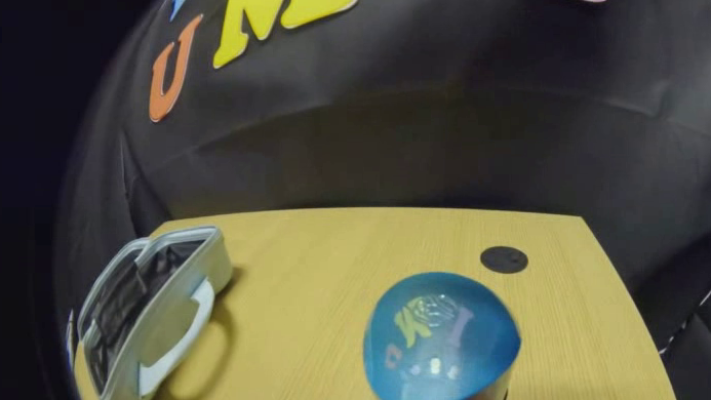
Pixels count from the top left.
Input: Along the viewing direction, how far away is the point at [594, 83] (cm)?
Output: 41.8 cm
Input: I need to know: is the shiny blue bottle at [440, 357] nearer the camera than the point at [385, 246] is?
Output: yes
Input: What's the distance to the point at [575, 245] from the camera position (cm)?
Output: 38.6 cm
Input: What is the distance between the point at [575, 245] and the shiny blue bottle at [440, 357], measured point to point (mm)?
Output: 430 mm
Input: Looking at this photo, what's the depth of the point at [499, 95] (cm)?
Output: 48.6 cm
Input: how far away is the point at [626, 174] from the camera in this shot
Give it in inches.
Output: 17.9 in
